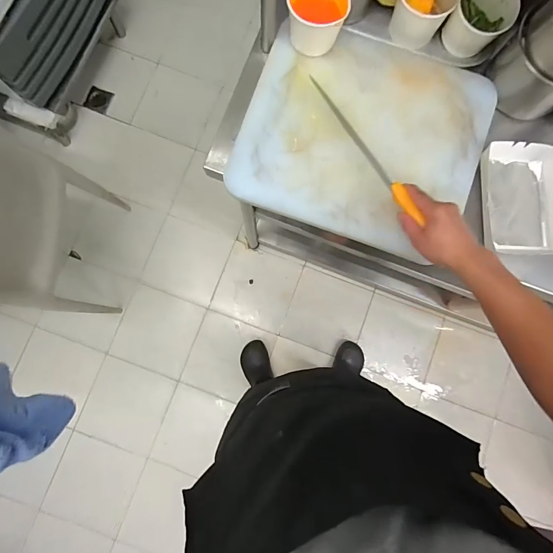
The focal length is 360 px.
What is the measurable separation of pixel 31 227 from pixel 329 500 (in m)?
1.043

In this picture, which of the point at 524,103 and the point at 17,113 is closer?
the point at 524,103

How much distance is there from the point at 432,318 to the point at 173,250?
105.3 cm

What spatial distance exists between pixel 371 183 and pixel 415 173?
0.070m

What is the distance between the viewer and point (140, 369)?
136.0 cm

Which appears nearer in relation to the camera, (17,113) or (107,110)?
(17,113)

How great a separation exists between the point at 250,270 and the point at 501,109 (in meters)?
0.967

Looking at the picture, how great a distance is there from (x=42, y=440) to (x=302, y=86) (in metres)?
0.615

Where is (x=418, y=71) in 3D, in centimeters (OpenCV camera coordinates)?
(24.1, -34.9, 60.2)

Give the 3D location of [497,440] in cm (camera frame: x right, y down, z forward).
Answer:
(83.3, 61.6, 135.4)

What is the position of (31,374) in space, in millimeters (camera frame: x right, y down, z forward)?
(-885, 353, 1279)

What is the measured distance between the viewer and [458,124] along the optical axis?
0.590m

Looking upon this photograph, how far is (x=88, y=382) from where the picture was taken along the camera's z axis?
4.379 feet

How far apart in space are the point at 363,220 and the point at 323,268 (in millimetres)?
805

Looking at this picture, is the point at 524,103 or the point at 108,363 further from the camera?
the point at 108,363

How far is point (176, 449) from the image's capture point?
132.4 centimetres

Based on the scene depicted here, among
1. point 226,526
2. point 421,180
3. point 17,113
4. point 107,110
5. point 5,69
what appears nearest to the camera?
point 226,526

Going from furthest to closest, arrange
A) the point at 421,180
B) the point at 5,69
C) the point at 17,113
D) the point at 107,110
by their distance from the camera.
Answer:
the point at 107,110, the point at 17,113, the point at 5,69, the point at 421,180

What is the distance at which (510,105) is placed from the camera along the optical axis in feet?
2.018

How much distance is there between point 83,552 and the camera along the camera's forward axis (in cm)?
128.8

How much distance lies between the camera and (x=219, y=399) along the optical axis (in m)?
1.341

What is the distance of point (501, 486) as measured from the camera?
133.0 centimetres

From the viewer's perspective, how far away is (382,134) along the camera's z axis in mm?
584
